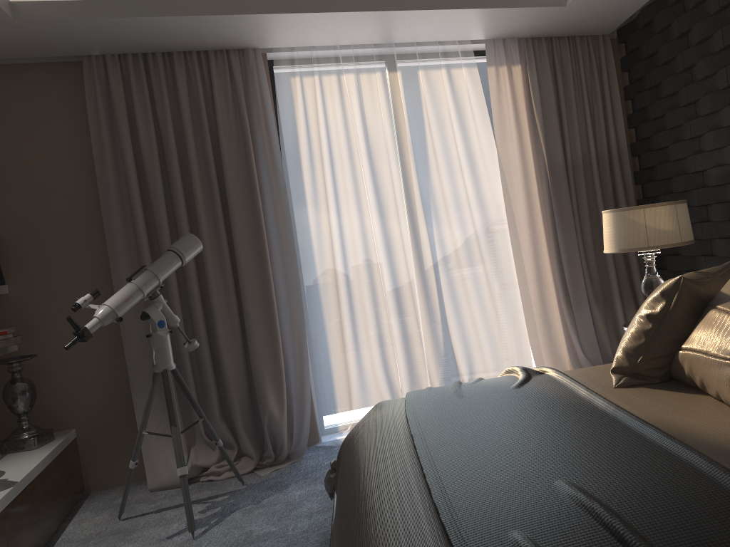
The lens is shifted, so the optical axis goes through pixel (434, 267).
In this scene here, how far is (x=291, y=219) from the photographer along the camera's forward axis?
3.92m

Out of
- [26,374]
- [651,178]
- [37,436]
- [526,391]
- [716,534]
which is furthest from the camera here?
[651,178]

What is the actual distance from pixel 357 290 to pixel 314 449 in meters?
1.03

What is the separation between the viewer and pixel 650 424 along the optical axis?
1641mm

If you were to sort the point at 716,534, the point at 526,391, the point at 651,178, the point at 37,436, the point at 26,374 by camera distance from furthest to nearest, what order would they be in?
the point at 651,178 > the point at 26,374 > the point at 37,436 > the point at 526,391 > the point at 716,534

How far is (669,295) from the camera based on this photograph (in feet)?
6.69

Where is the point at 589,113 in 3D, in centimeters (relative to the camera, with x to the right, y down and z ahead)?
(110, -108, 442)

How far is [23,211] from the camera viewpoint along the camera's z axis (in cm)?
356

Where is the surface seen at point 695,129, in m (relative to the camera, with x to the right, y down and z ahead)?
(1.50, -0.79, 3.60)

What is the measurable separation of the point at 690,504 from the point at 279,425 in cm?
286

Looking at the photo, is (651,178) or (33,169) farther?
(651,178)

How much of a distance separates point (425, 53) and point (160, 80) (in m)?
1.65

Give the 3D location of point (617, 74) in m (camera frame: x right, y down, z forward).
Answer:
(1.35, -1.43, 4.63)

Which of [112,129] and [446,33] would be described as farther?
[446,33]

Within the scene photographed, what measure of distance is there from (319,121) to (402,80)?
0.63m

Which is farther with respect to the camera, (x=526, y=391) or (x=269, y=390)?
(x=269, y=390)

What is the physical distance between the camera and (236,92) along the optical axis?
3.78 m

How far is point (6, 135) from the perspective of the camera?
3.54 metres

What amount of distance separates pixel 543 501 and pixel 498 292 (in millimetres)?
3063

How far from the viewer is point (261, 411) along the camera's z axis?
364cm

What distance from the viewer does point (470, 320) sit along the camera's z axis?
4.24 m

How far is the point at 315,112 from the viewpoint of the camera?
3935 millimetres

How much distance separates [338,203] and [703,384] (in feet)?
8.72
